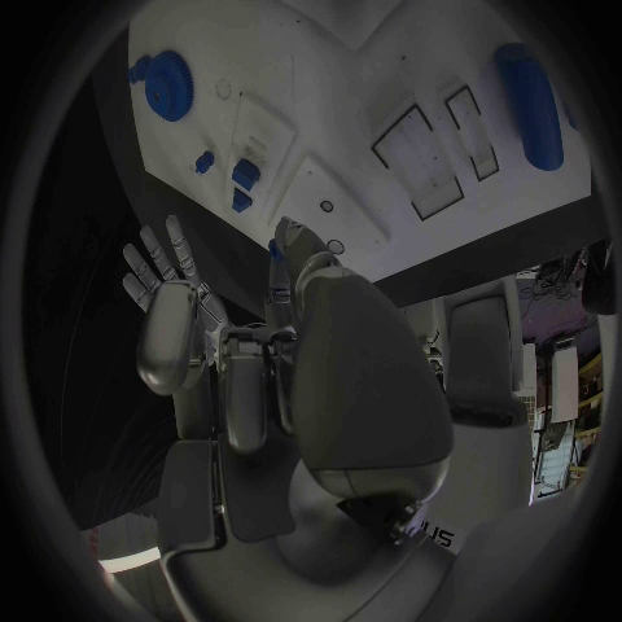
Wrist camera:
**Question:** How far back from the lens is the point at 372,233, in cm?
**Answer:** around 16.9 cm

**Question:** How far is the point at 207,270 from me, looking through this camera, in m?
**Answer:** around 0.422 m

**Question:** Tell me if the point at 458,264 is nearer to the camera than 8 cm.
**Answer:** no

